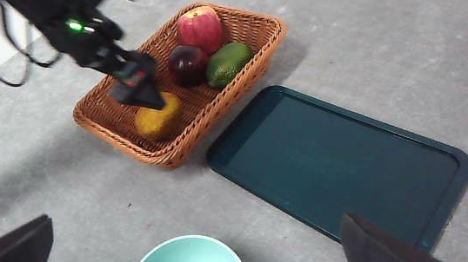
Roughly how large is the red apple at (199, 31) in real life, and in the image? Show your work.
Physical size ≈ 7.1 cm
Opposite edges: (177, 34), (223, 28)
Size in pixels = √((223 − 177)² + (34 − 28)²) = 46 px
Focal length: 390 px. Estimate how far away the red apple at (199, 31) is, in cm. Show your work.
Distance = focal length × physical size / size in pixels = 390 × 7.1 / 46 = 60.2 cm
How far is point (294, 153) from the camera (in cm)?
48.1
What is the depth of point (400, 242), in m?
0.10
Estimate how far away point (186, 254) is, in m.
0.40
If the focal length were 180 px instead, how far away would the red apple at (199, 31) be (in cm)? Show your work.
Distance = focal length × physical size / size in pixels = 180 × 7.1 / 46 = 27.8 cm
